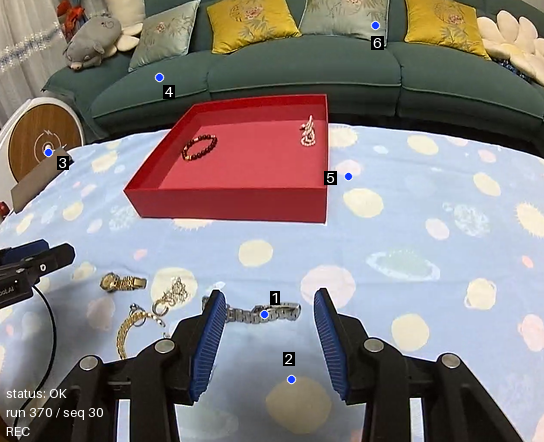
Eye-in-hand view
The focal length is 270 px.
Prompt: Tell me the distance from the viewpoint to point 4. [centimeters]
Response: 96.1 cm.

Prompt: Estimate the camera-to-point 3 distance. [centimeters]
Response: 89.6 cm.

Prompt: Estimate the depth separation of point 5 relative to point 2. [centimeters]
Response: 14.4 cm.

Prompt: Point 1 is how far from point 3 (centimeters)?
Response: 131.9 cm.

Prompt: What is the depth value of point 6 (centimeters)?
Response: 88.3 cm.

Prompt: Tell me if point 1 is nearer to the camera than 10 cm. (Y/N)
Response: N.

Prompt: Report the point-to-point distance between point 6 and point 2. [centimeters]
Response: 130.0 cm.

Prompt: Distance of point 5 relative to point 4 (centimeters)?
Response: 103.5 cm.

